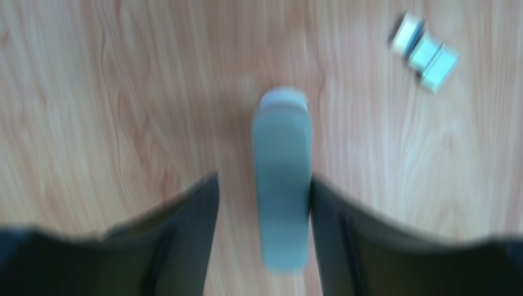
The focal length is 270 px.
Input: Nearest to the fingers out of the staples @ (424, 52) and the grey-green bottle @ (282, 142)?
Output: The grey-green bottle
